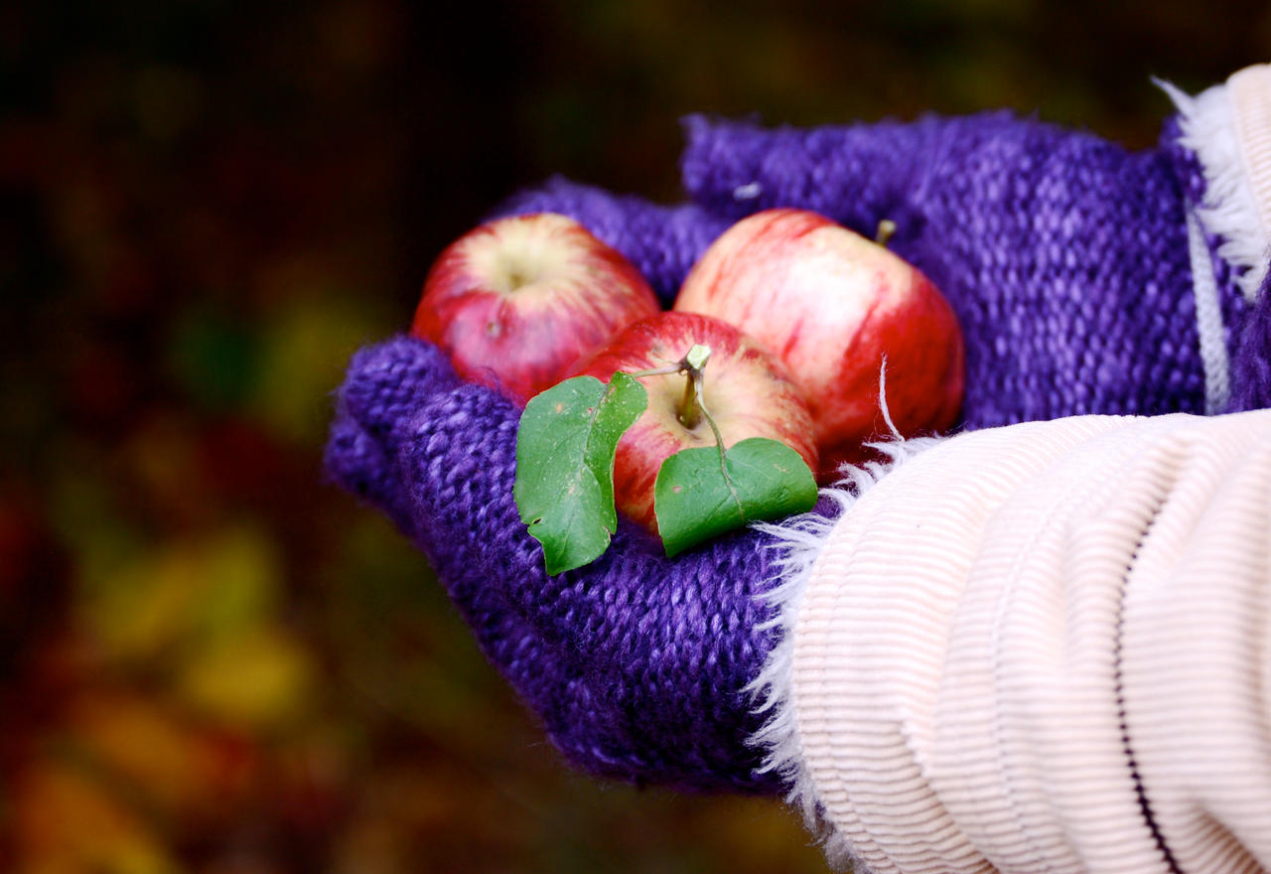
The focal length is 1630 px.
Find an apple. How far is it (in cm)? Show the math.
Pixel: (838, 326)
Edges: (723, 233), (954, 419)
Size in the image = √((954 - 723)² + (419 - 233)²) = 297 px
Physical size ≈ 7.7 cm
Distance from the camera = focal length · physical size / size in the image = 1630 · 7.7 / 297 = 42.3 cm
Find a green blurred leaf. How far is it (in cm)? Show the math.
Pixel: (572, 467)
Edges: (552, 573), (590, 377)
Size in the image = √((590 - 552)² + (573 - 377)²) = 200 px
Physical size ≈ 4.3 cm
Distance from the camera = focal length · physical size / size in the image = 1630 · 4.3 / 200 = 35.0 cm
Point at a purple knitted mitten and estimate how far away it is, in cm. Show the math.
Pixel: (579, 628)
Edges: (346, 380), (776, 784)
Size in the image = √((776 - 346)² + (784 - 380)²) = 590 px
Physical size ≈ 13.3 cm
Distance from the camera = focal length · physical size / size in the image = 1630 · 13.3 / 590 = 36.7 cm
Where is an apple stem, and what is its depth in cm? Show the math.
Pixel: (690, 387)
Edges: (679, 360), (721, 450)
Size in the image = √((721 - 679)² + (450 - 360)²) = 99 px
Physical size ≈ 2.3 cm
Distance from the camera = focal length · physical size / size in the image = 1630 · 2.3 / 99 = 37.9 cm
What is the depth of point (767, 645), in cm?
33.6
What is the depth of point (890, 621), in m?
0.315
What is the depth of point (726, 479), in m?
0.356
